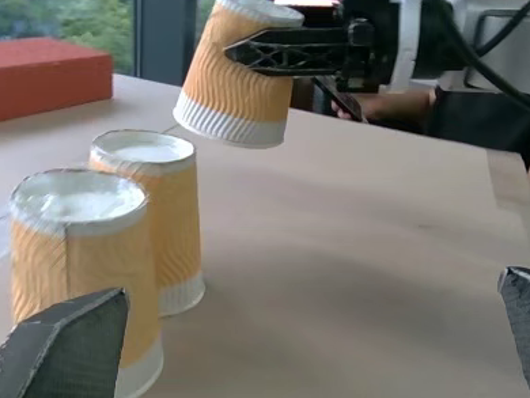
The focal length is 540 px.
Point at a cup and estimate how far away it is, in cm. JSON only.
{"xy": [80, 223], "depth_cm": 19.4}
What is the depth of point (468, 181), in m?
0.565
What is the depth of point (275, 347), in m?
0.278
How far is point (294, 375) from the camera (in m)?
0.260
